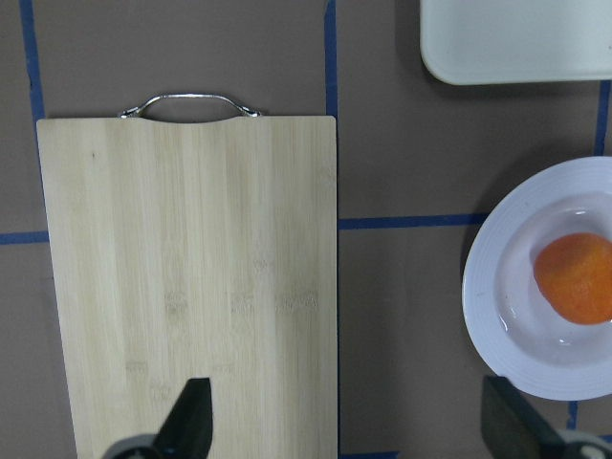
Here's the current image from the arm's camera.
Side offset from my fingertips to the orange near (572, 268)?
right by 202 mm
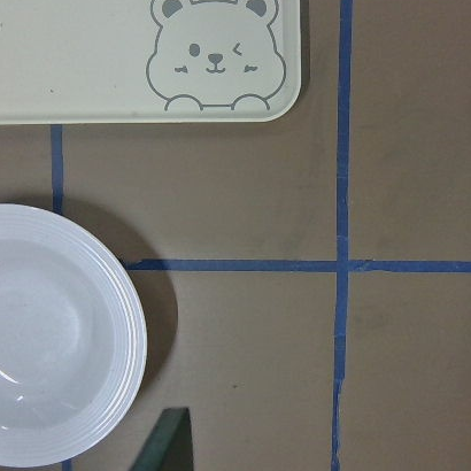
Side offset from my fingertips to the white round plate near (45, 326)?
left by 245 mm
